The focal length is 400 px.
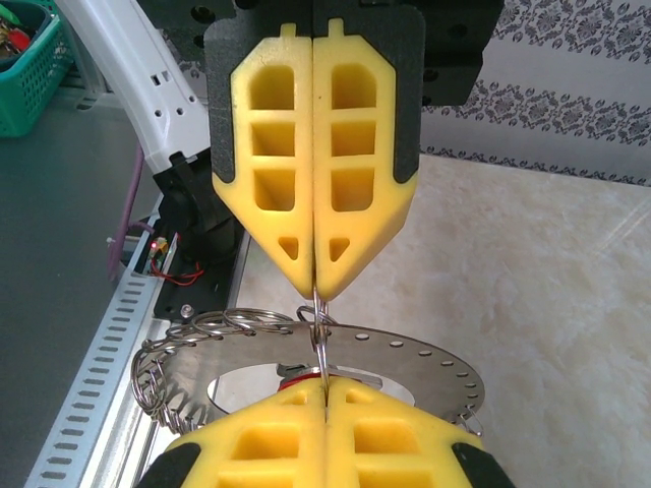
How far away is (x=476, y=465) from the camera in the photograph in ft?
0.19

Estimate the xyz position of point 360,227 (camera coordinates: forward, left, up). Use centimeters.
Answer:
(9.7, -0.8, 0.5)

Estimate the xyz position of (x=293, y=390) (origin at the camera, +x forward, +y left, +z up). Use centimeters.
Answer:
(8.3, 0.7, -3.0)

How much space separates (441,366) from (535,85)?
25.76 inches

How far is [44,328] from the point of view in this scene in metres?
0.39

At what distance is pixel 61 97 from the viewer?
623 millimetres

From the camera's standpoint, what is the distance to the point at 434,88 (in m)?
0.14

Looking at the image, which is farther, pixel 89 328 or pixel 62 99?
pixel 62 99

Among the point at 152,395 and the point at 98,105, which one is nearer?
the point at 152,395

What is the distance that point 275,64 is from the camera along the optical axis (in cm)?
9.4

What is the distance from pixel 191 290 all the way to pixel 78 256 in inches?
5.44

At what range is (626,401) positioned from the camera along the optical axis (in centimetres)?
42.5

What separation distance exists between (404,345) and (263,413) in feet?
0.19

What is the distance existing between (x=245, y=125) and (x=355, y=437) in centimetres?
7.3

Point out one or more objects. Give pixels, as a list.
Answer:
- keys (321, 340)

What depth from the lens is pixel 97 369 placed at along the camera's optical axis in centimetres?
37.4

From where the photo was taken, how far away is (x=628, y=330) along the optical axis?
483mm

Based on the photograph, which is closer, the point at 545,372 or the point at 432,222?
the point at 545,372
